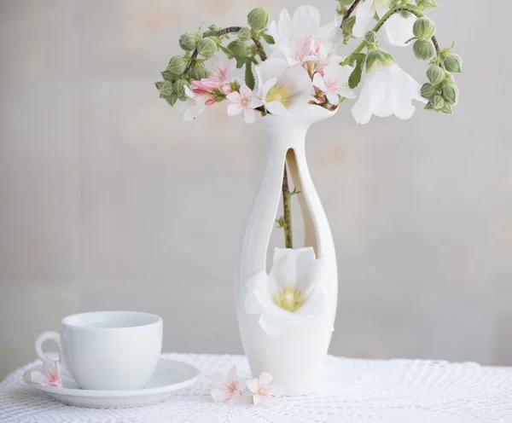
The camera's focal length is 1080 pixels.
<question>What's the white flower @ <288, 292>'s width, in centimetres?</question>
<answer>Something like 7.9 centimeters.</answer>
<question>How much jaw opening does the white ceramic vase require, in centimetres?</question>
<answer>My estimate is 8.6 centimeters.</answer>
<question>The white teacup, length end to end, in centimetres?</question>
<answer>I'd put the white teacup at 10.5 centimeters.</answer>
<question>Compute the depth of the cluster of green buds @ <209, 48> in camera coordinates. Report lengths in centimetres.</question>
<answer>Around 93.1 centimeters.</answer>
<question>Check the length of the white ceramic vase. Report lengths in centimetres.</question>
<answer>Roughly 24.9 centimeters at its longest.</answer>
